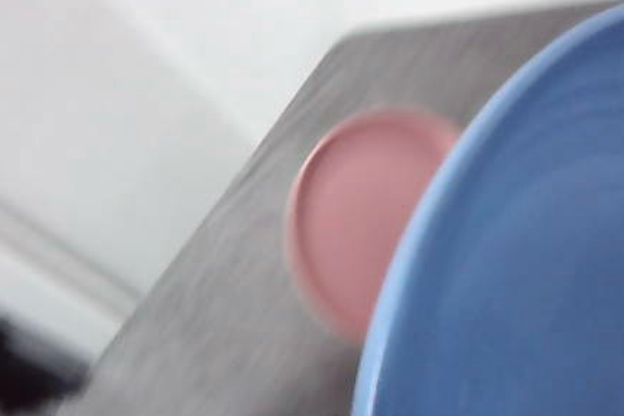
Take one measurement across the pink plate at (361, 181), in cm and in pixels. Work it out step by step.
Physical size ≈ 17.2 cm
Edge pixels: (310, 301), (399, 110)
Size in the image = sqrt((399 - 310)^2 + (301 - 110)^2) = 211 px
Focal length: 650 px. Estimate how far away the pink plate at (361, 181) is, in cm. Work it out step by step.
Distance from the camera = focal length * physical size / size in the image = 650 * 17.2 / 211 = 53.0 cm
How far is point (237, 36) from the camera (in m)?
1.302
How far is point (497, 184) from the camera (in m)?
0.131
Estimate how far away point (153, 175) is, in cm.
157.5
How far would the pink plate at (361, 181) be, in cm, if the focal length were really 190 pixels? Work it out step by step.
Distance from the camera = focal length * physical size / size in the image = 190 * 17.2 / 211 = 15.5 cm
